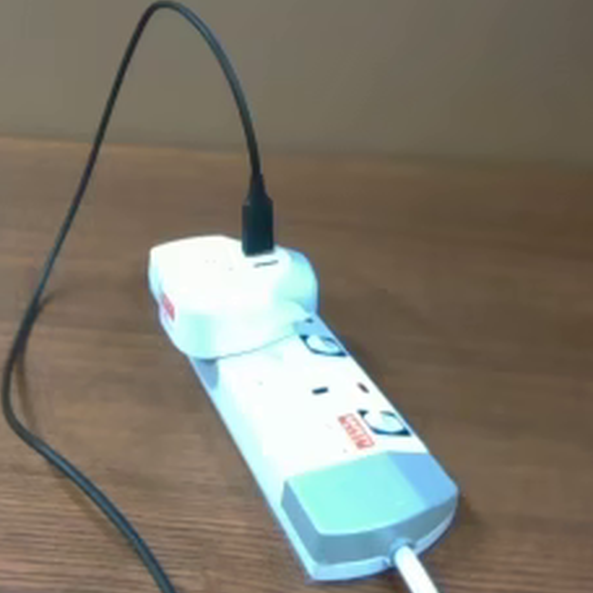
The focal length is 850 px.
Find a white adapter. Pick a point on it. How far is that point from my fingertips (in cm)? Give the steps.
Where the fingertips would meet: pixel (211, 482), depth ≈ 9.5 cm
White adapter: pixel (352, 477), depth ≈ 31.1 cm
Ahead = object depth - fingertip depth = 31.1 - 9.5 = 21.6 cm
Right of the fingertips ≈ 5.2 cm
Down from the fingertips ≈ 7.8 cm
Distance = sqrt(ahead^2 + right^2 + down^2) = sqrt(21.6^2 + 5.2^2 + 7.8^2) = 23.5 cm
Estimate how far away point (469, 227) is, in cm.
54.2
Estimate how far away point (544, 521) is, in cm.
32.7
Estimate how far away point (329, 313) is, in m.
0.451
